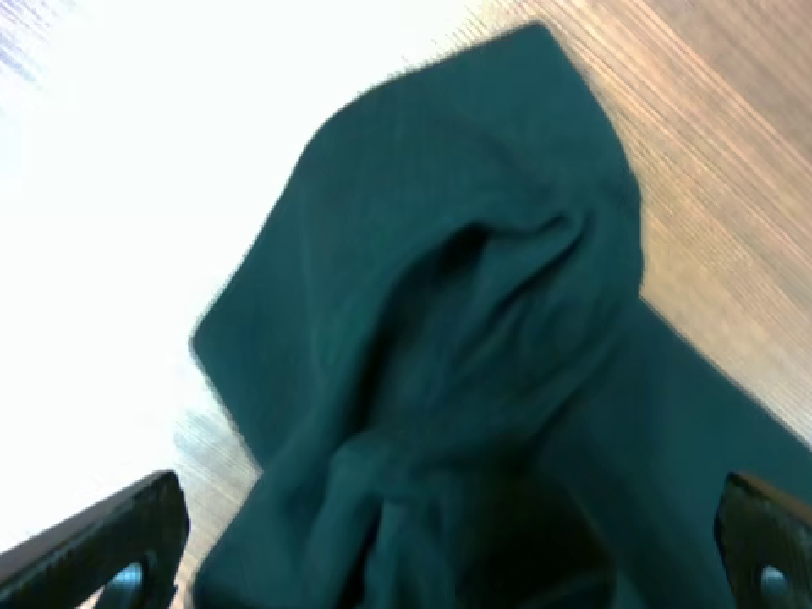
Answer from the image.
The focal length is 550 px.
How far ahead, along the approach direction, is the dark garment @ (498,437) from the gripper fingers?
=> 0.082 m
For the next grasp on the dark garment @ (498,437), shift left or shift right?
=> right
